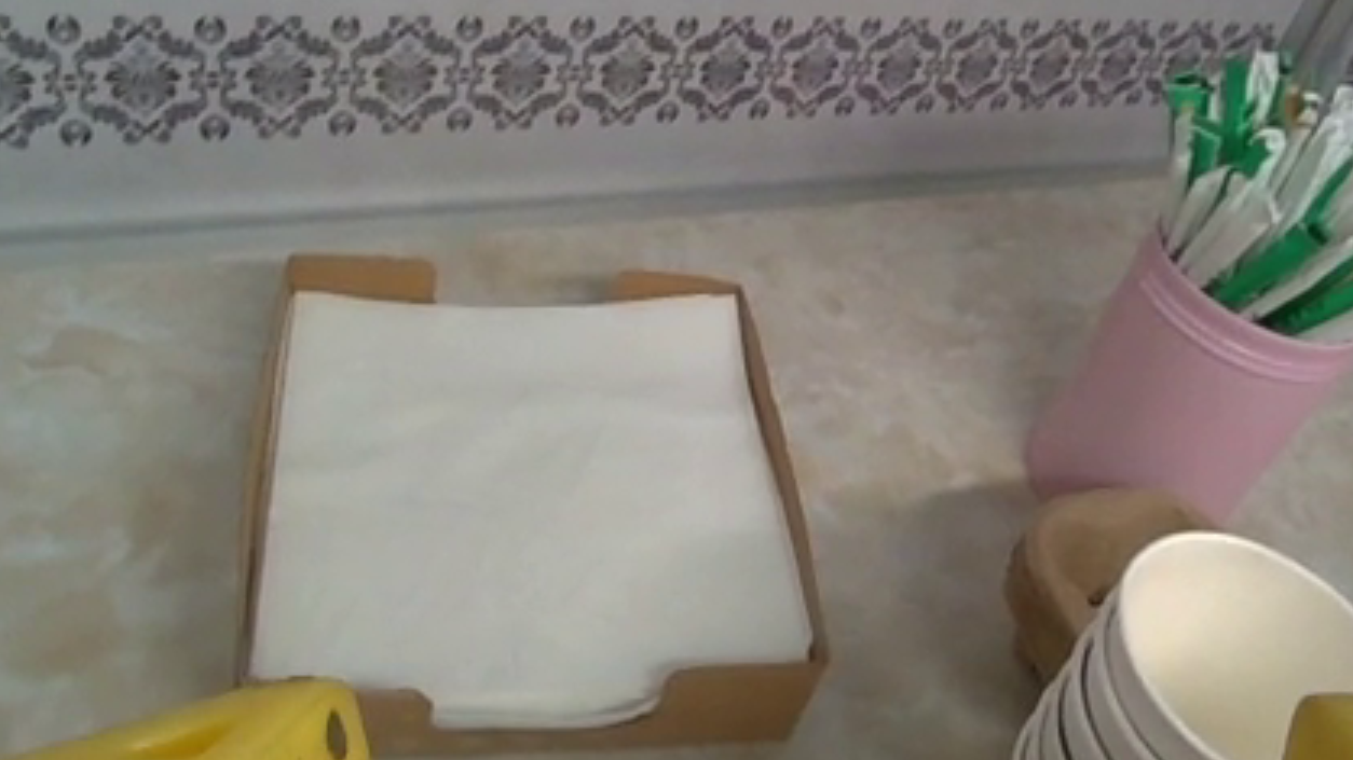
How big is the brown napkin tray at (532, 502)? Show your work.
Actual size ≈ 21.7 cm
Edges: (242, 502), (805, 521)
Apparent size = √((805 - 242)² + (521 - 502)²) = 563 px
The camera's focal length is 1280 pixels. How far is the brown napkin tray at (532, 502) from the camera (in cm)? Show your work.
Distance = focal length × actual size / apparent size = 1280 × 21.7 / 563 = 49.3 cm
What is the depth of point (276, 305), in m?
0.60
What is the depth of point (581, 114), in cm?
70.9
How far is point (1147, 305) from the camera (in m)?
0.57
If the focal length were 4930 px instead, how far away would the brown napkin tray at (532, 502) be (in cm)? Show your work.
Distance = focal length × actual size / apparent size = 4930 × 21.7 / 563 = 190.0 cm
